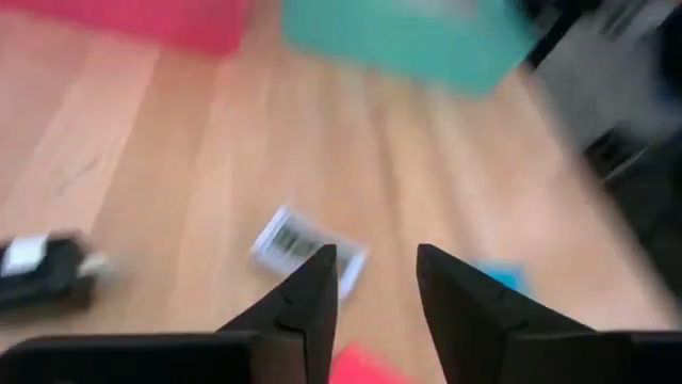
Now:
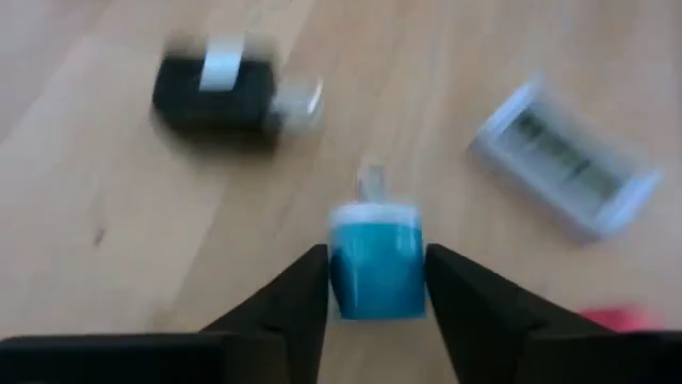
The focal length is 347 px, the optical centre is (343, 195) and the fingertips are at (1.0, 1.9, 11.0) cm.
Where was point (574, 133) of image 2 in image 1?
[317, 237]
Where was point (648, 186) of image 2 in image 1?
[359, 264]
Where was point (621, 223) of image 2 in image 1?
[346, 292]
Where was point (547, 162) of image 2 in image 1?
[300, 261]
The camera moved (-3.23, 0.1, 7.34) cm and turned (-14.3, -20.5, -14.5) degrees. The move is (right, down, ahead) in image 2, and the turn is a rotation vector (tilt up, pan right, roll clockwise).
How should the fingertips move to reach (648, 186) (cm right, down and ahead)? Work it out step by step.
In image 1: (359, 264)
Lens distortion: small
With the camera's turn undone = (359, 264) rotated by (14.3, 20.5, 14.5) degrees = (481, 197)
Parallax in x = 481 − 648 = -167 px
Pixels from centre = 481 − 343 = 138 px
Depth = (focal length × move right − pixels from centre × move ahead) ÷ parallax = (347 × (-3.23) − 138 × 7.34) ÷ (-167) = (-1120.81 − 1012.92) ÷ (-167) = -2133.73 ÷ (-167) = 12.8 cm
Right of the camera ≈ 11.4 cm
Down from the camera ≈ -0.4 cm
From the fingertips = (right, down, depth) − fingertips = (11.4, -0.4, 12.8) − (1.0, 1.9, 11.0) = (10.4, -2.3, 1.8) cm
Would closing now pinch that exact spot? no
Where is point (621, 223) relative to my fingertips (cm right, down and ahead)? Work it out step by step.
In image 1: (346, 292)
Lens distortion: small
With the camera's turn undone = (346, 292) rotated by (14.3, 20.5, 14.5) degrees = (458, 220)
Parallax in x = 458 − 621 = -163 px
Pixels from centre = 458 − 343 = 115 px
Depth = (focal length × move right − pixels from centre × move ahead) ÷ parallax = (347 × (-3.23) − 115 × 7.34) ÷ (-163) = (-1120.81 − 844.1) ÷ (-163) = -1964.91 ÷ (-163) = 12.1 cm
Right of the camera ≈ 9.9 cm
Down from the camera ≈ 1.0 cm
From the fingertips = (right, down, depth) − fingertips = (9.9, 1.0, 12.1) − (1.0, 1.9, 11.0) = (8.9, -0.9, 1.1) cm
Would closing now pinch that exact spot? no
